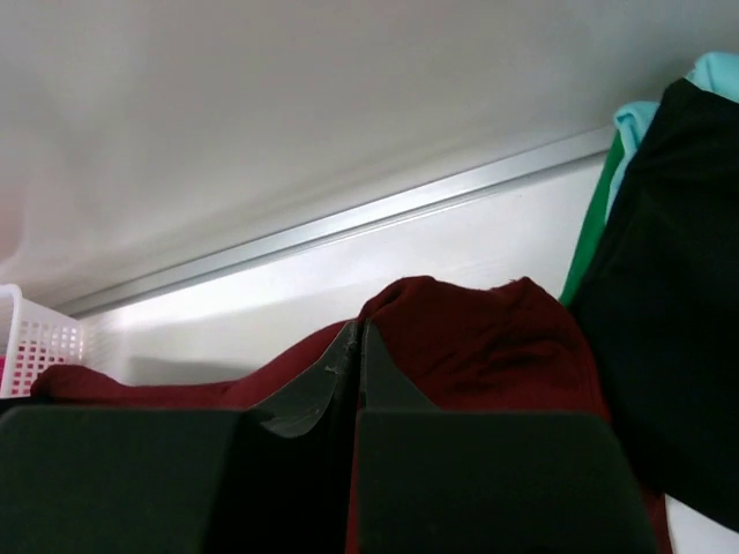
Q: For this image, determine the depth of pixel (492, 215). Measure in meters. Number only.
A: 0.392
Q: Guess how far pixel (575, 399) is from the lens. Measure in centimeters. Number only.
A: 25.8
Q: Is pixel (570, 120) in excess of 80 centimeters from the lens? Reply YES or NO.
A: NO
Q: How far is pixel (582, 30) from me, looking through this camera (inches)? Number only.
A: 9.8
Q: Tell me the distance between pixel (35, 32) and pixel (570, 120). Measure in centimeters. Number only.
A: 33.3
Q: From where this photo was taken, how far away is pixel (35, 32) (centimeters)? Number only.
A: 20.9
